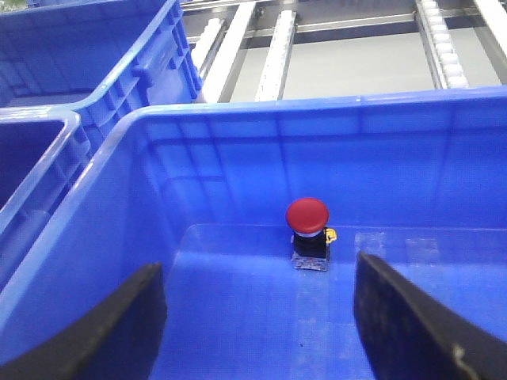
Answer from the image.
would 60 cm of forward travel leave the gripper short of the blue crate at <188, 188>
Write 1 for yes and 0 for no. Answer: 0
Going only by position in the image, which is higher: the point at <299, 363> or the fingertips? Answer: the fingertips
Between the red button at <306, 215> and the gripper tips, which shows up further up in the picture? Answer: the red button at <306, 215>
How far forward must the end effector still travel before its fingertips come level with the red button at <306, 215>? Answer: 20.6 cm
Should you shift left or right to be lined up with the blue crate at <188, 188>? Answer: left
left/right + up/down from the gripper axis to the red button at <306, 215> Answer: right: 4.6 cm, down: 7.5 cm
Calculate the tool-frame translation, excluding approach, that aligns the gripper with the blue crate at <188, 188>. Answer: left: 6.7 cm, down: 7.7 cm
